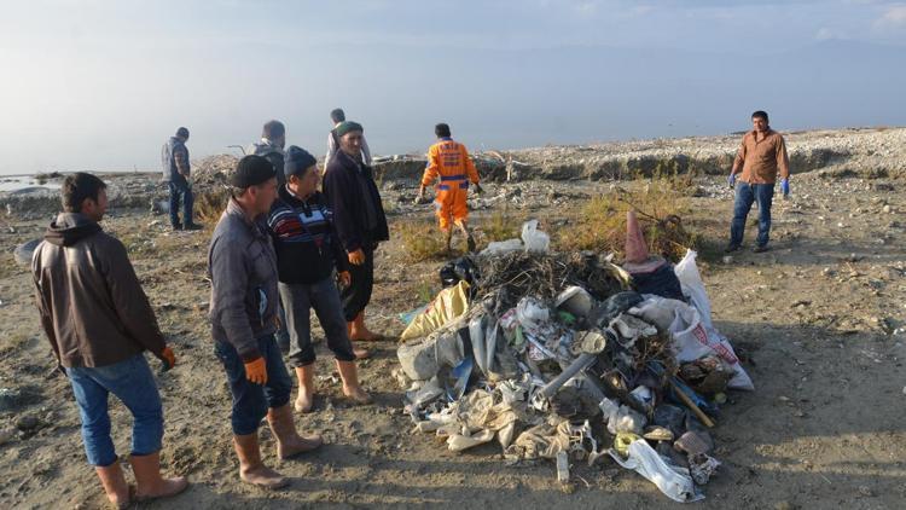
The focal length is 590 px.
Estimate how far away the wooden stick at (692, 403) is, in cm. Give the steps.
Opposite edges: (670, 382), (713, 427)
Actual size: about 38.4 cm
Size in pixels = sqrt((713 - 670)^2 + (427 - 382)^2) = 62 px
Depth = focal length * actual size / size in pixels = 590 * 38.4 / 62 = 365.4 cm
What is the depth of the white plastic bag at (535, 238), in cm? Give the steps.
Opposite edges: (535, 219), (535, 253)
Actual size: about 27.0 cm
Size in pixels = 253 - 219 = 34 px
Depth = focal length * actual size / size in pixels = 590 * 27.0 / 34 = 468.5 cm
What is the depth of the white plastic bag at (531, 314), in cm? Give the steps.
Opposite edges: (533, 296), (533, 333)
Actual size: about 25.0 cm
Size in pixels = 333 - 296 = 37 px
Depth = focal length * actual size / size in pixels = 590 * 25.0 / 37 = 398.6 cm
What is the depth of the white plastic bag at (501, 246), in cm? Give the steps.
Opposite edges: (479, 251), (522, 244)
Actual size: about 35.5 cm
Size in pixels = sqrt((522 - 479)^2 + (251 - 244)^2) = 44 px
Depth = focal length * actual size / size in pixels = 590 * 35.5 / 44 = 476.0 cm
